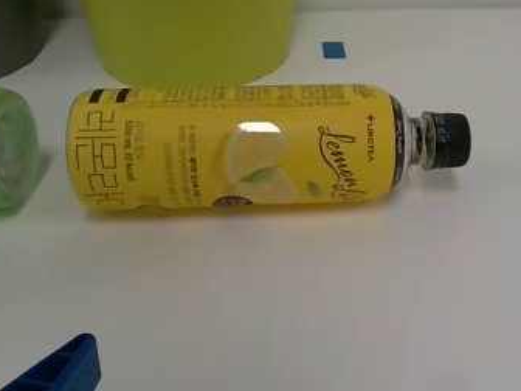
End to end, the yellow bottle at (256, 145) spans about 20.5 cm.
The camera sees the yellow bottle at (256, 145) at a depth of 29.8 cm.
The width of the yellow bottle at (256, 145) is 6.1 cm.
